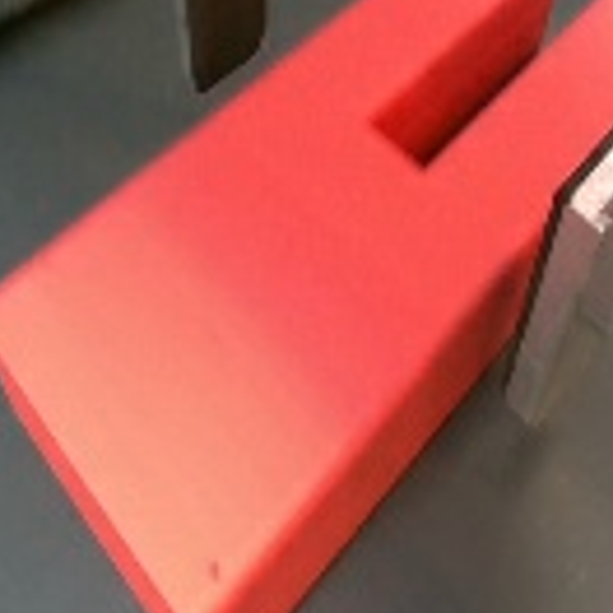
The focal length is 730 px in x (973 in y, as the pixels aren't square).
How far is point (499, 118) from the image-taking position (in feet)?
0.49

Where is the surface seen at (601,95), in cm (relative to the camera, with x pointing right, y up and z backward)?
(6.2, 3.3, -15.2)

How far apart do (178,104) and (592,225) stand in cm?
11.7

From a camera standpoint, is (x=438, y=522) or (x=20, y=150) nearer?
(x=438, y=522)

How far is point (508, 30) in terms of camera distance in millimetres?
179

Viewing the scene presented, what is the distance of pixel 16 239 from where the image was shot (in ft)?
0.55

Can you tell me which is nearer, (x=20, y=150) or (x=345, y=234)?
(x=345, y=234)

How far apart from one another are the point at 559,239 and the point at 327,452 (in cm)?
4.4

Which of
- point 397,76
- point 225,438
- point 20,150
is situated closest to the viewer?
point 225,438

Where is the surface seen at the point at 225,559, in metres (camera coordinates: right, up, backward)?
(-0.012, -0.027, -0.103)

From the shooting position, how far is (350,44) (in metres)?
0.16

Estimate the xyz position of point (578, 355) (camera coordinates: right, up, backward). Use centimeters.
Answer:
(4.8, -0.6, -12.6)

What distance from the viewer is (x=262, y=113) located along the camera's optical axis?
0.495 feet

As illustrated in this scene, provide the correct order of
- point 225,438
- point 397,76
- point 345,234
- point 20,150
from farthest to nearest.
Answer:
point 20,150 → point 397,76 → point 345,234 → point 225,438

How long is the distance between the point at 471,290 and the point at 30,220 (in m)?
0.10

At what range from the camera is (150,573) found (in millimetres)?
103

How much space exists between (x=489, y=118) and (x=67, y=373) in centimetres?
9.0

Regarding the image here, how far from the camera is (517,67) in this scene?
192 mm

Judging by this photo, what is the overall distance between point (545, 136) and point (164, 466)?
90 millimetres

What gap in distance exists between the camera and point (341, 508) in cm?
11.8

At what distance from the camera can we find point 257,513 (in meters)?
0.11
